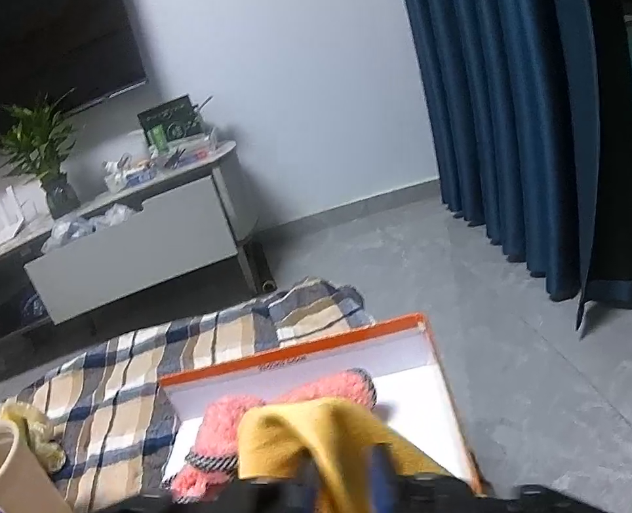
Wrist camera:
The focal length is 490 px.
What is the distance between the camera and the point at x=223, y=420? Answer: 11.2 inches
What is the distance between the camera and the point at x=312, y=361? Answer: 13.8 inches
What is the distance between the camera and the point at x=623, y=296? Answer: 34.5 inches
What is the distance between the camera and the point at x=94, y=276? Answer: 46.6 inches
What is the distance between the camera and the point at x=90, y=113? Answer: 56.0 inches
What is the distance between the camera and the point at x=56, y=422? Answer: 17.0 inches
